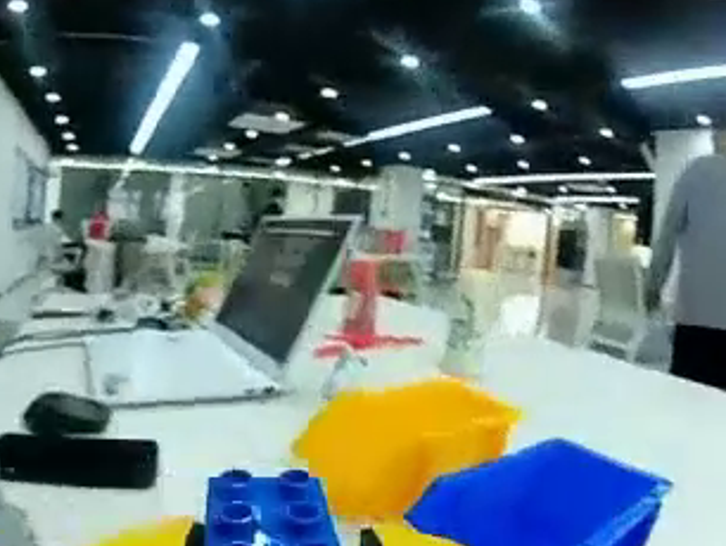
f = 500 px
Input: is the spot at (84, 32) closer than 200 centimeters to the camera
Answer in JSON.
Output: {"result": false}
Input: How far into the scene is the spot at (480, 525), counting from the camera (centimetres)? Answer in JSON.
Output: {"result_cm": 30.5}
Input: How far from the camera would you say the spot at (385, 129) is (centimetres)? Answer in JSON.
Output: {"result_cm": 524.8}
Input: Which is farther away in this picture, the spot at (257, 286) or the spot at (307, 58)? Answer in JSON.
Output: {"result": "spot at (307, 58)"}
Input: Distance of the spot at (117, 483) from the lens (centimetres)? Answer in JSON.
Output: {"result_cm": 35.3}
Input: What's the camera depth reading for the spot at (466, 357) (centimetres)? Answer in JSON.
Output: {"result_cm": 82.0}
